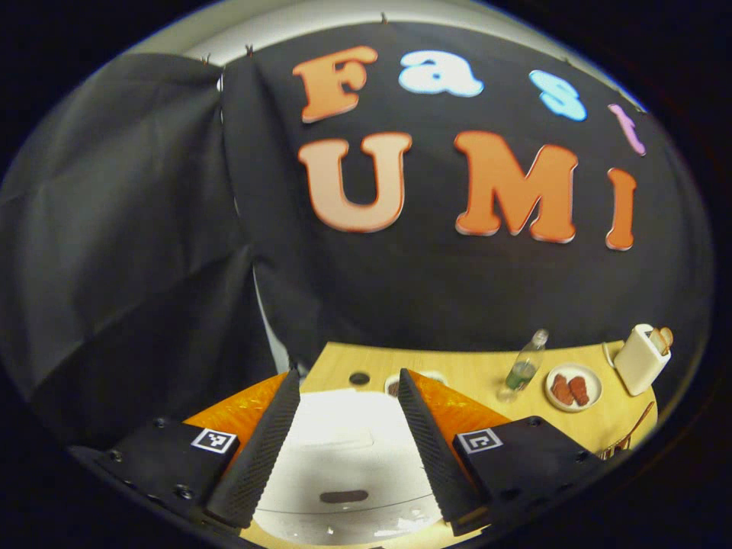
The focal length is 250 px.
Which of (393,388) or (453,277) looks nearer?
(393,388)

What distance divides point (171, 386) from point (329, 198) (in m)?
0.834

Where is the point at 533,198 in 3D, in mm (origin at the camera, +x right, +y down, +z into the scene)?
(432, -221, 490)

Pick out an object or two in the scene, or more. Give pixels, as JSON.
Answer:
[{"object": "white rice cooker", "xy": [348, 464]}]

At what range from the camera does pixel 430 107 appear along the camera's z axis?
0.480 m

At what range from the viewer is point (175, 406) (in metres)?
0.477

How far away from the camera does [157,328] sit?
0.466 meters

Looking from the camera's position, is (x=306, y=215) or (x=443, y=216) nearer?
(x=443, y=216)

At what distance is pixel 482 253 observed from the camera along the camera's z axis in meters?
0.605

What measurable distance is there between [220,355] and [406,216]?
0.827 metres

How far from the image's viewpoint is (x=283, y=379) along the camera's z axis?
4.95 inches

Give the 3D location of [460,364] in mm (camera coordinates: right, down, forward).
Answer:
(272, 288, 614)

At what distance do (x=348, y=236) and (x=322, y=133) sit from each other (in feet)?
1.269

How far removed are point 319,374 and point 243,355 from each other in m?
0.459

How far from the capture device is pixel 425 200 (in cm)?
60.3

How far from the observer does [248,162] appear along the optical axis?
2.343 feet

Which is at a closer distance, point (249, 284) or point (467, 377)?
point (467, 377)

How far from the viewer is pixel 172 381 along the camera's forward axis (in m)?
0.490
